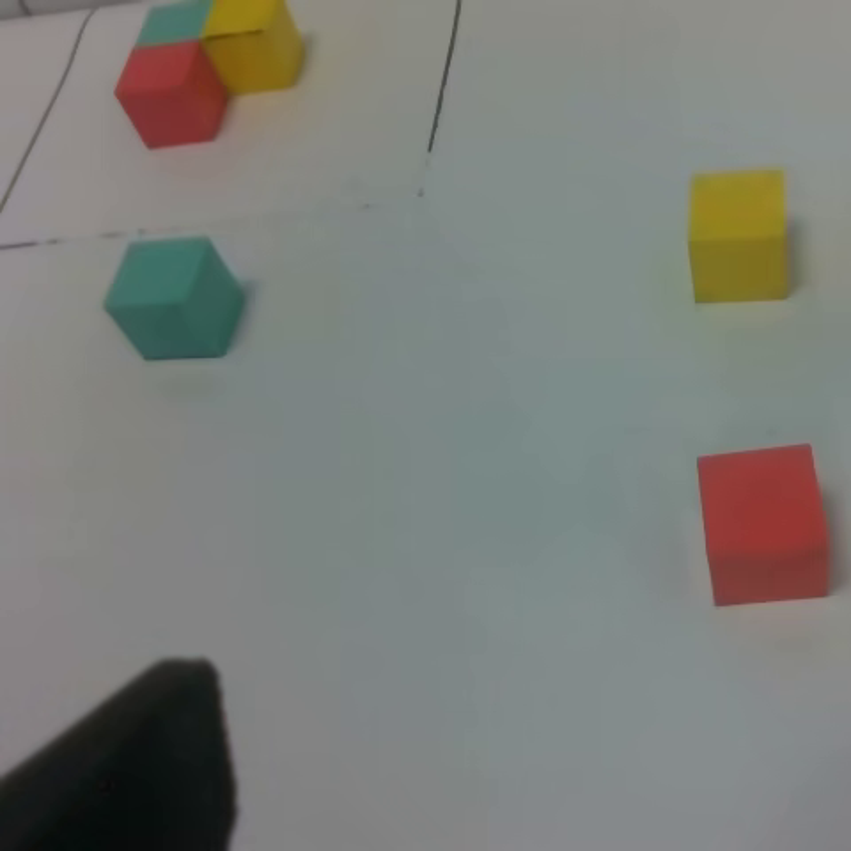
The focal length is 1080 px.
### Is the teal block located at (174, 300) more or less of a hazard to an arm working on the left side of the view than to one on the right?
[A] more
[B] less
A

### If the arm is centered on the yellow cube located at (738, 208) and needs to be centered on the teal block located at (174, 300), does it move left or right in the camera view?
[A] left
[B] right
A

### With x increasing rightward, is the step dx from the image centre to the red block located at (763, 504) positive?
[A] no
[B] yes
B

### Which side of centre would the red block located at (763, 504) appear on in a copy of this photo wrongly mirrored left-to-right twice, right or left?
[A] left
[B] right
B

### Which way should the gripper move sideways to bump into the yellow cube located at (738, 208), right or left, from the camera's view?
[A] right
[B] left
A

